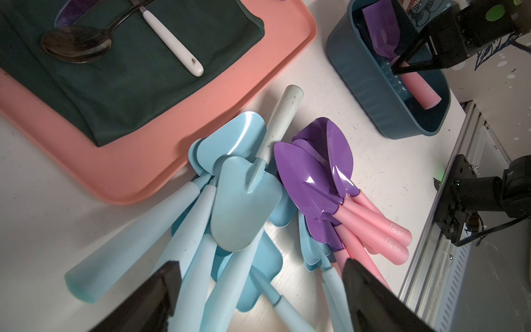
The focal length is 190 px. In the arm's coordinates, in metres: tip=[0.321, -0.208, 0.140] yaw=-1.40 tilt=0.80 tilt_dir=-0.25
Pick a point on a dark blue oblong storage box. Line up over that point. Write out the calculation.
Dark blue oblong storage box: pixel (401, 120)
Spot straight below the gripper: (228, 243)
Gap right in the image ≈ 0.267 m
Gap up in the image ≈ 0.155 m
Image right, in the arm's axes = (cos(yaw), sin(yaw)) = (cos(-1.40), sin(-1.40)) = (0.170, -0.985)
Image up, in the arm's axes = (-sin(yaw), cos(yaw)) = (0.985, 0.170)
Move = gap right * image right + gap up * image up = 0.267 * (0.170, -0.985) + 0.155 * (0.985, 0.170) = (0.198, -0.237) m
Target = tip + move = (0.321, -0.208) + (0.198, -0.237) = (0.519, -0.445) m
Length of the move = sqrt(0.198^2 + (-0.237)^2) = 0.309 m
Lined up to begin with (within 0.02 m)? 0.309 >= 0.02, so no
